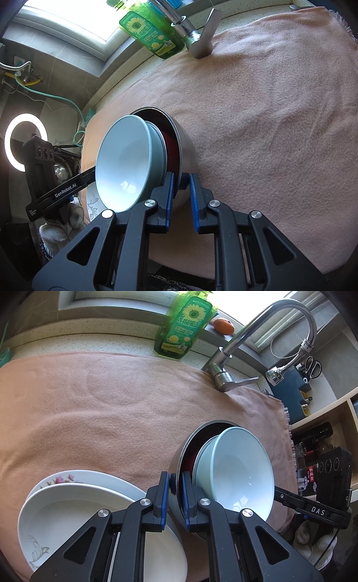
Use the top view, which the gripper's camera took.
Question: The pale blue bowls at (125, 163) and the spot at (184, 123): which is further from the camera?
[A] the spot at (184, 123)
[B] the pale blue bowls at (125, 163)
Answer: A

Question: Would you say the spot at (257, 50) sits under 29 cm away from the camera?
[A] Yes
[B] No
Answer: A

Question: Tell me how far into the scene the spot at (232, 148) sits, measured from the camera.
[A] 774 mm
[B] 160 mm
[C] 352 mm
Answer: B

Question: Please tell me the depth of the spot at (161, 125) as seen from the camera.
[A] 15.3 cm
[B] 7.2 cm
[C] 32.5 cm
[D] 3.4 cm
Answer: A

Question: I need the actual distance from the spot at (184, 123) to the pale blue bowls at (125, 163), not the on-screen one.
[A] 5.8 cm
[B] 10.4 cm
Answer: B

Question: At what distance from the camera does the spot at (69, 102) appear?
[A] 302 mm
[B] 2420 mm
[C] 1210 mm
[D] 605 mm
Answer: D

